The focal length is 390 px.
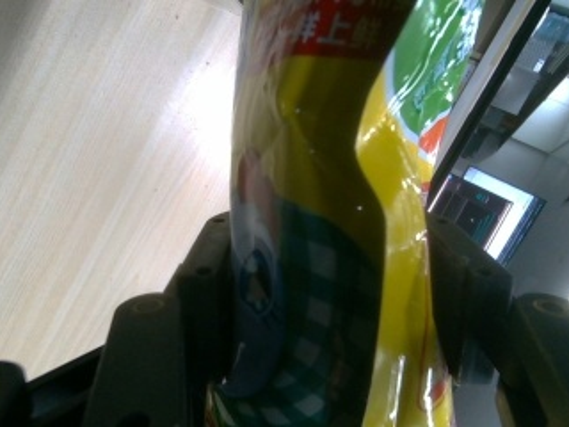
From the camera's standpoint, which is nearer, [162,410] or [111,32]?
[162,410]

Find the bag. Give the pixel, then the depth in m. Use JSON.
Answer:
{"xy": [331, 178], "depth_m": 0.064}

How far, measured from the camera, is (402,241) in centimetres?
6.7

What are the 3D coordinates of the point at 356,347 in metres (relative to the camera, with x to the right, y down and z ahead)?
(0.013, 0.024, 0.068)

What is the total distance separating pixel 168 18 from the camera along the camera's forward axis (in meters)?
0.206

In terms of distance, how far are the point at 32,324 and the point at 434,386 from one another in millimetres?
244

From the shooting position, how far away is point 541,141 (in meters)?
3.983

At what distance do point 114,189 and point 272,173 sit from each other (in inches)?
7.58

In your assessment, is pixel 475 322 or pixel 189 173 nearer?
pixel 475 322

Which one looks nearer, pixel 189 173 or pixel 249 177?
pixel 249 177

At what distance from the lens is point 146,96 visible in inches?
8.61

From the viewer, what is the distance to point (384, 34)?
0.060 m

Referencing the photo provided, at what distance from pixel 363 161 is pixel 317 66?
1.7cm

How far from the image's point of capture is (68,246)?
228mm

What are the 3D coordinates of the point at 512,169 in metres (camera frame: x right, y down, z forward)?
(2.359, -0.449, 3.938)

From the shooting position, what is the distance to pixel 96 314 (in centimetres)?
26.8

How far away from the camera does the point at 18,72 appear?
0.164 meters
